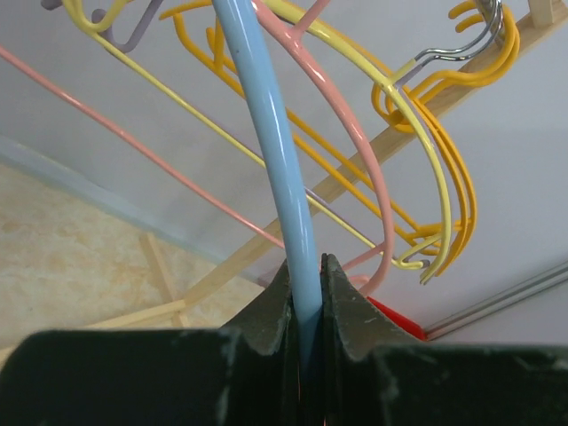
Looking at the spot at (11, 217) and the spot at (303, 227), what sits nearer the lens is the spot at (303, 227).
The distance from the camera to the spot at (260, 263) is 787 millimeters.
From where the picture was taken, the spot at (344, 176) is about 408 millimeters away.
